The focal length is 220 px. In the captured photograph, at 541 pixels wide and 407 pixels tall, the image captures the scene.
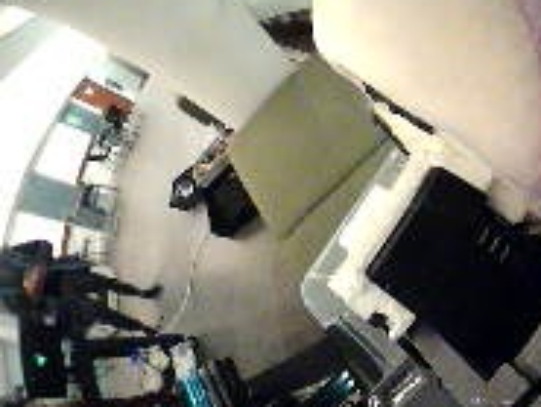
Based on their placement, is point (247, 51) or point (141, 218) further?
point (141, 218)

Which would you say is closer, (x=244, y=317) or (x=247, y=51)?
(x=247, y=51)

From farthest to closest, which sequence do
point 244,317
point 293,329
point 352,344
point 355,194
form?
point 244,317 → point 293,329 → point 355,194 → point 352,344

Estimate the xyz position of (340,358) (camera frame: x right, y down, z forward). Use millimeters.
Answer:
(197, 452, 525)

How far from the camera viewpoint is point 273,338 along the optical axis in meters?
1.09

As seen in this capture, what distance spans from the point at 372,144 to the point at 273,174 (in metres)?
0.35

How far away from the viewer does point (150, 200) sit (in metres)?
2.85

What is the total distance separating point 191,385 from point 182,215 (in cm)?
189.8

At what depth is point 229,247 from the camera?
152.8cm

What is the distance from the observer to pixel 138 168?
149.28 inches

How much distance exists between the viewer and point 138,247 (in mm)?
2695

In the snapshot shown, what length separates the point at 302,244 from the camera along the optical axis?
616mm

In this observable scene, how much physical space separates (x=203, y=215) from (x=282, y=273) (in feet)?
3.19

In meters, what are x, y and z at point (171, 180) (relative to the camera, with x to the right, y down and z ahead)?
(-1.202, -0.301, 2.600)

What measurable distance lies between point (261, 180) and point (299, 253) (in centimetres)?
31.9

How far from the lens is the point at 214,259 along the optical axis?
1591 mm

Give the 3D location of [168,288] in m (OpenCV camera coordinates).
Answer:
(-0.991, 0.771, 1.918)

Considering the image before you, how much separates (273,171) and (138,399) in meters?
1.93

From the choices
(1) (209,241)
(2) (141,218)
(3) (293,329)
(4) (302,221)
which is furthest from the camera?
(2) (141,218)

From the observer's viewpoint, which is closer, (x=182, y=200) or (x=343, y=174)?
(x=343, y=174)

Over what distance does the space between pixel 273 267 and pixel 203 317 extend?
0.75 metres

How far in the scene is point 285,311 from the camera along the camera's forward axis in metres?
1.10

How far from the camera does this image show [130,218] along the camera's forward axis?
330.8 cm
